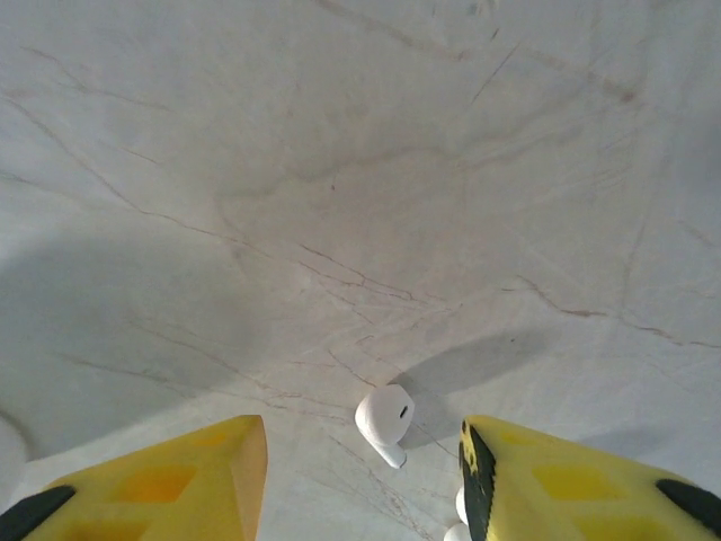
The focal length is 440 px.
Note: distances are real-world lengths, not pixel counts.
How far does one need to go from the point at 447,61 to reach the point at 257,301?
69 mm

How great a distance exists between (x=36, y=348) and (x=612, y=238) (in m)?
0.148

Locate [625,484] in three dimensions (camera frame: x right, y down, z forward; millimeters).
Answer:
(39, 30, 62)

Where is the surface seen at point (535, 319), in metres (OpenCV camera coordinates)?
(0.048, 0.013, 0.117)

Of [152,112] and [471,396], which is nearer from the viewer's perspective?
[152,112]

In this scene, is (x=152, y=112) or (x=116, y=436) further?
(x=116, y=436)

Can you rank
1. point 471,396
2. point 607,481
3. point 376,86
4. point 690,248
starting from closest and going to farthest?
1. point 607,481
2. point 376,86
3. point 690,248
4. point 471,396

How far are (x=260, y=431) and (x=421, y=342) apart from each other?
49mm

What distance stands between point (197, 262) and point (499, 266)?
72 millimetres

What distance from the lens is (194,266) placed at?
0.104 metres

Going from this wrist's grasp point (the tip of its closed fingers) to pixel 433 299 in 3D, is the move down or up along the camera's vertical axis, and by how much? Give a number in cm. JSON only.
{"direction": "up", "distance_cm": 2.8}

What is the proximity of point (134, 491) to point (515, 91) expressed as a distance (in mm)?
99

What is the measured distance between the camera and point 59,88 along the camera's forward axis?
8.4 cm

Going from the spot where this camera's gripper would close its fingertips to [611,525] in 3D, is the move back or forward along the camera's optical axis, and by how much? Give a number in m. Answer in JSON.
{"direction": "back", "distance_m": 0.036}

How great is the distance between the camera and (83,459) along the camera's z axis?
0.136 meters

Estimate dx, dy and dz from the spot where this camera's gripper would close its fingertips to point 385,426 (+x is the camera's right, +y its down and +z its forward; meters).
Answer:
(0.007, 0.009, 0.034)

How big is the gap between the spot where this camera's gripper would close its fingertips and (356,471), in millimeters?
60

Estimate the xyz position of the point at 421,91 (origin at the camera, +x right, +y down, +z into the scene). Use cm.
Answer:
(1.3, -3.6, 8.7)

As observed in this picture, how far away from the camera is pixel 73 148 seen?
90mm

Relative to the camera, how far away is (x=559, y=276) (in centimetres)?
11.0

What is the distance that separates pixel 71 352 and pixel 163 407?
1.13 inches

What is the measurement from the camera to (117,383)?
121mm

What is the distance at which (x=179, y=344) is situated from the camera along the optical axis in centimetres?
11.6

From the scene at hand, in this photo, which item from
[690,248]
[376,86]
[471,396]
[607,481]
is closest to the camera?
[607,481]

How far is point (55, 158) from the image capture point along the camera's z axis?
0.091 m

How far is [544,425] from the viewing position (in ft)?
0.452

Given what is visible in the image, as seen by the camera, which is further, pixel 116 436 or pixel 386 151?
pixel 116 436
